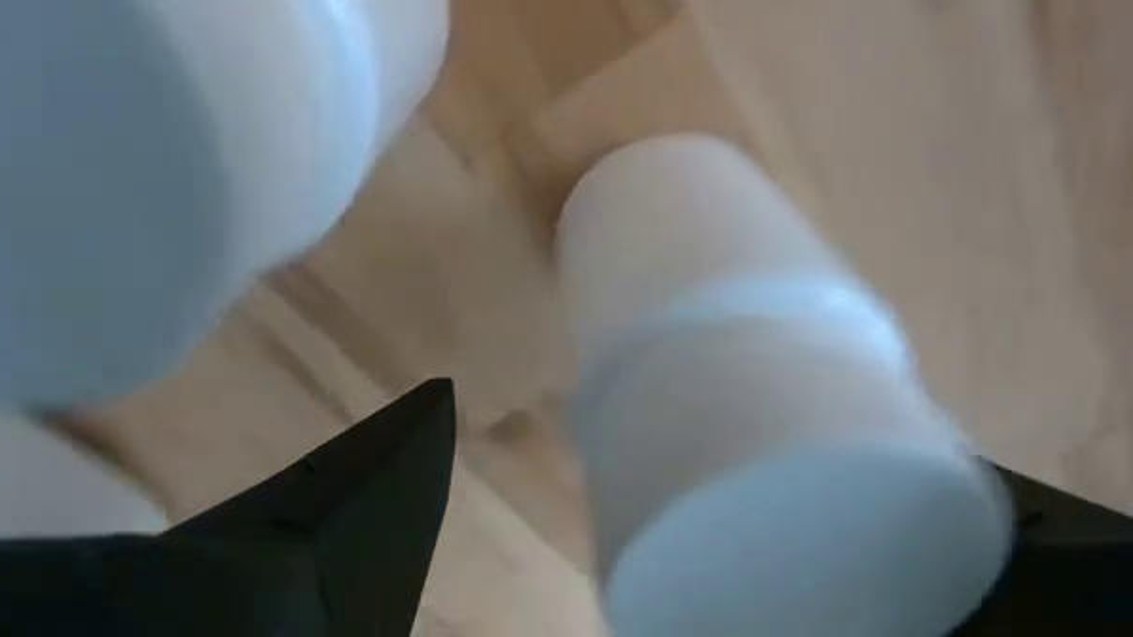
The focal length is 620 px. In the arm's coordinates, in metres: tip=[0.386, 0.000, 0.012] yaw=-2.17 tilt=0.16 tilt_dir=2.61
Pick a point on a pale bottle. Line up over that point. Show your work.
Pale bottle: at (766, 427)
Where the gripper would land: (615, 325)
Offset right in the image ≈ 0.006 m
Offset up in the image ≈ 0.034 m, ignoring height (the point only appears below the landing spot because of the viewpoint)
Image right, in the arm's axes = (cos(yaw), sin(yaw)) = (cos(-2.17), sin(-2.17)) = (-0.564, -0.826)
Image up, in the arm's axes = (-sin(yaw), cos(yaw)) = (0.826, -0.564)
Move = offset right × image right + offset up × image up = 0.006 × (-0.564, -0.826) + 0.034 × (0.826, -0.564) = (0.025, -0.024) m
New position = tip + move = (0.386, 0.000) + (0.025, -0.024) = (0.411, -0.024) m
Length of the move = √(0.025² + (-0.024)²) = 0.035 m
Lined up before the move (within 0.02 m)? 0.035 ≥ 0.02, so no
